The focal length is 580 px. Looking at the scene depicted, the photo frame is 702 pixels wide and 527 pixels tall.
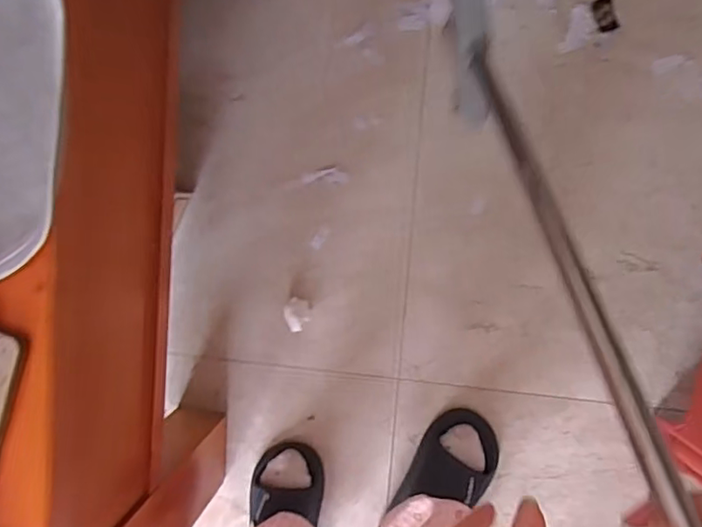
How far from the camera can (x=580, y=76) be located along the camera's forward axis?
84.2 cm

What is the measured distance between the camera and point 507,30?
85.1 centimetres

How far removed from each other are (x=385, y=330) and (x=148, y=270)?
15.73 inches

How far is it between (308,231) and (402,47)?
12.17 inches

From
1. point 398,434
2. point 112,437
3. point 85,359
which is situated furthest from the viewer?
point 398,434

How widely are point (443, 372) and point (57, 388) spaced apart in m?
0.579

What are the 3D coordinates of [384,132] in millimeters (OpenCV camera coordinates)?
(50, -199, 873)

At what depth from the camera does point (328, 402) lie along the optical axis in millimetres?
921

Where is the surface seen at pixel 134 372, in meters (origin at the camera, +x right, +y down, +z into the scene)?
(-0.231, 0.116, 0.615)

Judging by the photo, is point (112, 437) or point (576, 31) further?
point (576, 31)

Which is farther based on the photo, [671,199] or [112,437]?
[671,199]

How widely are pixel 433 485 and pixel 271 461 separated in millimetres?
256

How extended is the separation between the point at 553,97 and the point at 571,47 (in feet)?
0.250

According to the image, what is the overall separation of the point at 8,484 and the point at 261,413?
49.4 centimetres

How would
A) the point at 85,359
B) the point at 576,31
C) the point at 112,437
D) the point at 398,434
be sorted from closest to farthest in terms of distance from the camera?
1. the point at 85,359
2. the point at 112,437
3. the point at 576,31
4. the point at 398,434

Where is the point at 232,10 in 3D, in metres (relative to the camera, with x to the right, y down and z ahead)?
(-0.182, -0.388, 0.883)

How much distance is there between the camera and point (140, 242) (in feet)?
1.934

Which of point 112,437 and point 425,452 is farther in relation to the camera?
point 425,452

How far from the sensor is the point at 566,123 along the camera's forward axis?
849mm

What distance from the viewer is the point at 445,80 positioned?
85.8 cm

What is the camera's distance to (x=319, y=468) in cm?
92.6

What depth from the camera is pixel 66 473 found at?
0.479 metres

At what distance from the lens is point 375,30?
85.5 cm
